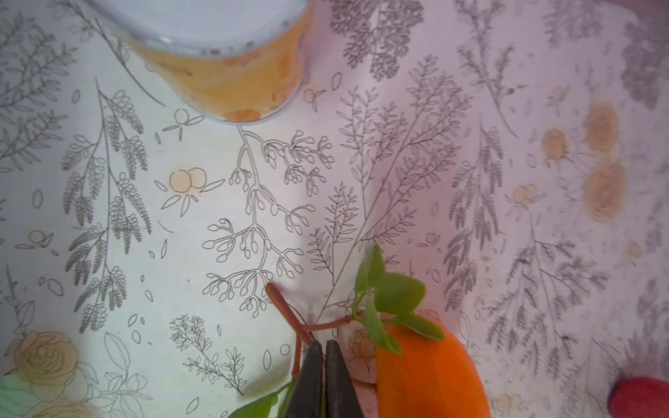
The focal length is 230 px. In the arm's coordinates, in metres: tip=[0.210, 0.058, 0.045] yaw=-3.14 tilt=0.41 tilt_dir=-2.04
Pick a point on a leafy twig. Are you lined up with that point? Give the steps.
Leafy twig: at (289, 314)
Where the gripper would land: (310, 303)
Error right in the image: about -0.012 m
Error up in the image: about -0.004 m
Image right, in the arm's axes = (cos(yaw), sin(yaw)) = (cos(-3.14), sin(-3.14)) = (-1.000, -0.002)
Image up, in the arm's axes = (-sin(yaw), cos(yaw)) = (0.002, -1.000)
Move = error right * image right + error up * image up = -0.012 * (-1.000, -0.002) + (-0.004) * (0.002, -1.000) = (0.012, 0.004) m
New position = tip + move = (0.210, 0.058) + (0.012, 0.004) = (0.222, 0.062) m
Distance to move = sqrt(0.012^2 + 0.004^2) = 0.013 m
Lined up (within 0.02 m)? 0.013 < 0.02, so yes
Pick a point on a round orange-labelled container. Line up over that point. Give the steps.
Round orange-labelled container: at (224, 72)
Where the gripper would land: (310, 303)
Error right in the image: about -0.032 m
Error up in the image: about 0.093 m
Image right, in the arm's axes = (cos(yaw), sin(yaw)) = (cos(-3.14), sin(-3.14)) = (-1.000, -0.002)
Image up, in the arm's axes = (-sin(yaw), cos(yaw)) = (0.002, -1.000)
Move = error right * image right + error up * image up = -0.032 * (-1.000, -0.002) + 0.093 * (0.002, -1.000) = (0.032, -0.093) m
New position = tip + move = (0.210, 0.058) + (0.032, -0.093) = (0.242, -0.035) m
Distance to move = sqrt(0.032^2 + (-0.093)^2) = 0.098 m
Lined up before the move (within 0.02 m)? 0.098 >= 0.02, so no
